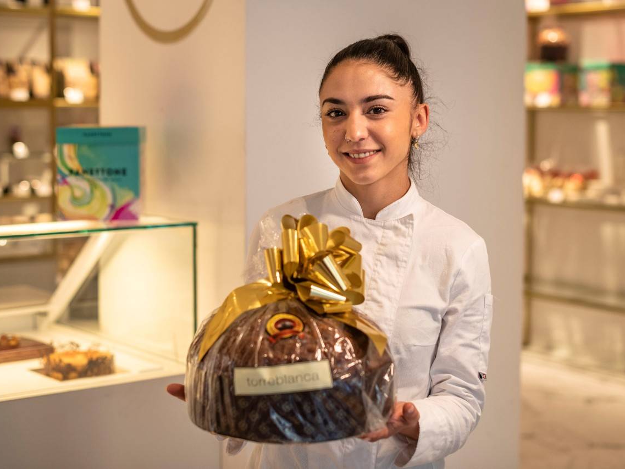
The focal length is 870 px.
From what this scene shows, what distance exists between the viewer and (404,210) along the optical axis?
58.8 inches

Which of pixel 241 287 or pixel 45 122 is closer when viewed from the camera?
pixel 241 287

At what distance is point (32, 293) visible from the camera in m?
2.09

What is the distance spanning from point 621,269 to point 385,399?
3794 millimetres

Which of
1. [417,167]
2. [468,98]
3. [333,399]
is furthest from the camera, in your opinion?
[468,98]

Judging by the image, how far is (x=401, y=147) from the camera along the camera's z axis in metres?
1.45

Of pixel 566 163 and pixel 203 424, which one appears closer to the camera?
pixel 203 424

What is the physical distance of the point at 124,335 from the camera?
81.5 inches

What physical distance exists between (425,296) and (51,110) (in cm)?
420

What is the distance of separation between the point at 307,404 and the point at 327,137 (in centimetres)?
50

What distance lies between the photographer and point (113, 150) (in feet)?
6.77

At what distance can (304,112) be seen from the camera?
1998mm

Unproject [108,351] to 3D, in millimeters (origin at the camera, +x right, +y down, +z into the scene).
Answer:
(-467, 267, 1982)

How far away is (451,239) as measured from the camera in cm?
146

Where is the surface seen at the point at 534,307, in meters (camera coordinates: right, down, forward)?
(1.30, 0.43, 5.12)

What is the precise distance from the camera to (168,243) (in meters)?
2.02

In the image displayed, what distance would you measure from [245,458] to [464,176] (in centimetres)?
91

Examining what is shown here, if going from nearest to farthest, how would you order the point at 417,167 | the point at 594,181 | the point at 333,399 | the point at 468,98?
the point at 333,399, the point at 417,167, the point at 468,98, the point at 594,181

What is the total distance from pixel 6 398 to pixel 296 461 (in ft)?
2.17

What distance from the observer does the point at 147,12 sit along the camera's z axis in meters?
2.27

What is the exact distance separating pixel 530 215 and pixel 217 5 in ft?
11.4

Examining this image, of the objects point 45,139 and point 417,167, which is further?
point 45,139

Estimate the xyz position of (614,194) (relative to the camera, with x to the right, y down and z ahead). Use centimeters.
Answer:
(157, -21, 454)
